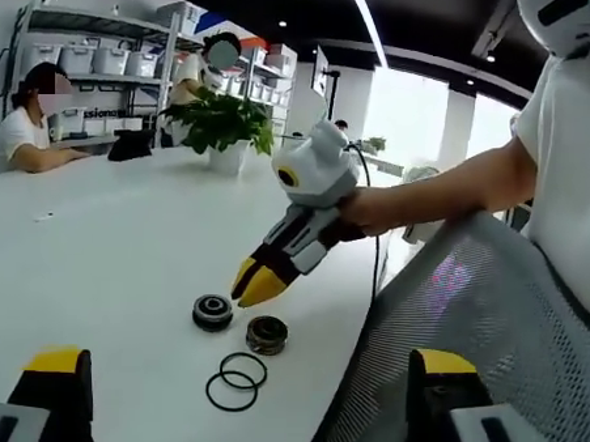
Quick one: the potted plant at (220,120) nearer the lens than pixel (472,68)? Reply YES or NO. YES
Distance of pixel (165,4) from the lens? A rough figure will do. Tell me briefly. Roughly 2.3 metres from the viewpoint.
How far apart are the potted plant at (220,120) and pixel (165,4) in real space, point to point? A rough figure will do. Tell me briefly. Around 3.0 metres, point to point.
Could you figure out which of pixel (466,330) and pixel (432,114) is farther away? Tell me briefly. Pixel (432,114), I'd say.
Estimate depth: pixel (308,102). A rough figure will do. Tell me briefly. It's roughly 5.6 metres from the lens.
Estimate the distance from the camera to pixel (260,98). A rough figure will do. Tell me briefly. Maybe 4.1 metres.
At what distance from the camera does pixel (126,281) appear? A rough figure will do. Tell me briefly. About 0.3 metres from the camera.
